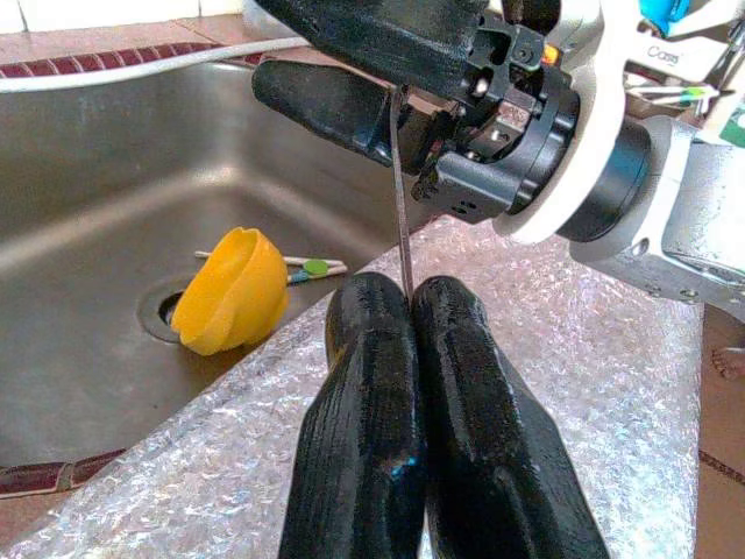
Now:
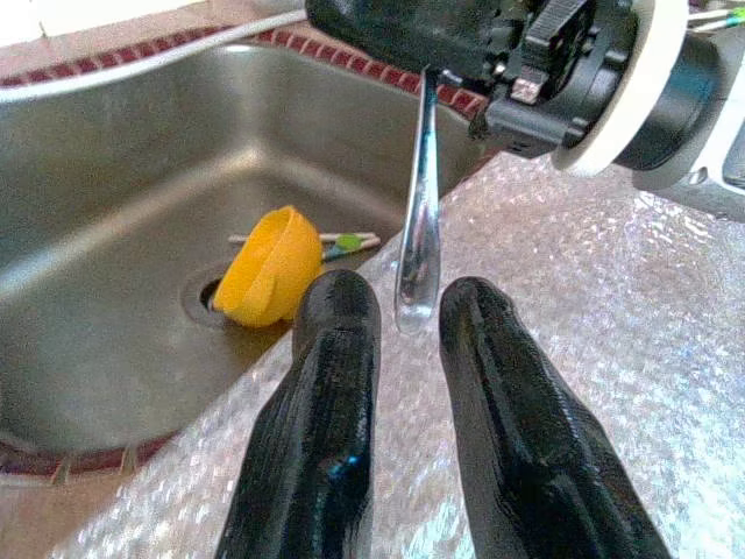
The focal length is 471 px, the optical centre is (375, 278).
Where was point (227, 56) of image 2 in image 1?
[211, 73]
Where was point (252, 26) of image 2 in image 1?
[241, 47]
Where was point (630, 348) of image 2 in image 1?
[577, 396]
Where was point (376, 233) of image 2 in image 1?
[344, 261]
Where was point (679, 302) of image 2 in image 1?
[624, 354]
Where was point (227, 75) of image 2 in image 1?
[209, 91]
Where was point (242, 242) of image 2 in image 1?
[206, 258]
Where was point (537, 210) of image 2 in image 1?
[500, 255]
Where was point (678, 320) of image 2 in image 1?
[622, 372]
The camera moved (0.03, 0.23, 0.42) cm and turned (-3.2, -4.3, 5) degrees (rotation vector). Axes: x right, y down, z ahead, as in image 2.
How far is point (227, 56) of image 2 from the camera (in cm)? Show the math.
Match in image 1: (211, 73)
Lens distortion: small
With the camera's turn undone = (211, 73) rotated by (3.2, 4.3, -5) degrees = (228, 60)
Shift in y = 60 - 56 = 4 px, too small to triangulate
Depth ≈ 48.0 cm
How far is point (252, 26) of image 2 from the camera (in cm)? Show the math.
Match in image 1: (241, 47)
Lens distortion: small
With the camera's turn undone = (241, 47) rotated by (3.2, 4.3, -5) degrees = (254, 30)
Shift in y = 30 - 26 = 4 px, too small to triangulate
Depth ≈ 48.9 cm
